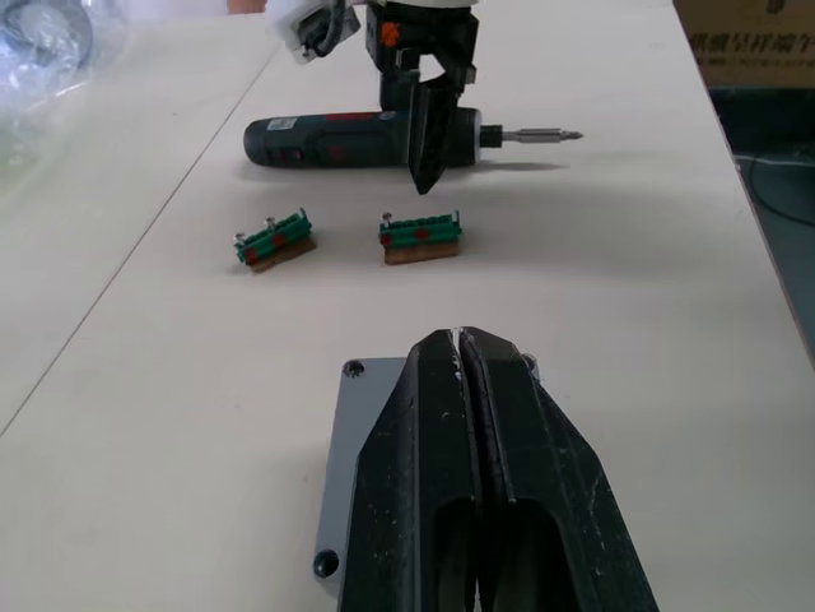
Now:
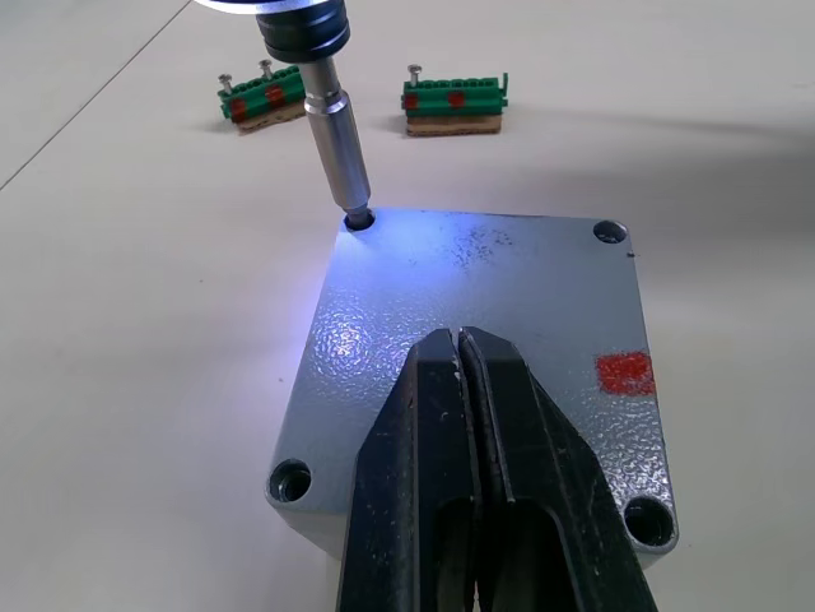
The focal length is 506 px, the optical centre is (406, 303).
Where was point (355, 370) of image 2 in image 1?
hidden
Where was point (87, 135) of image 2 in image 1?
[130, 285]
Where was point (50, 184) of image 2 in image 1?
[106, 330]
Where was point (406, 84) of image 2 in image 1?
[382, 226]
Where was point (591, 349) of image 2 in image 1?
hidden
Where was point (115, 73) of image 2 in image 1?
[146, 226]
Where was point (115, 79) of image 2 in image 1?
[146, 232]
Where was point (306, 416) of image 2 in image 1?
[329, 516]
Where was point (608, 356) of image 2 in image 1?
hidden
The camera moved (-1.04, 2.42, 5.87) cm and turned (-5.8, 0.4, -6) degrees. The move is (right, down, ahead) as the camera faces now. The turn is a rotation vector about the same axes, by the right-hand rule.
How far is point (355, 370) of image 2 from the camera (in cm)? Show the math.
Same point in image 1: hidden, so can't triangulate
Depth by eye ≈ 10.7 cm
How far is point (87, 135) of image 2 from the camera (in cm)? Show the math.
Same point in image 1: (130, 285)
Lens distortion: small
With the camera's turn undone = (130, 285) rotated by (5.8, -0.4, 6) degrees = (128, 204)
Shift in y = 204 − 135 = 69 px
Pixels from centre = 204 − 303 = -99 px
Depth = (focal length × move down − pixels from centre × move ahead) ÷ shift = (506 × 2.42 − (-99) × 5.87) ÷ 69 = (1224.52 − (-581.13)) ÷ 69 = 1805.65 ÷ 69 = 26.2 cm
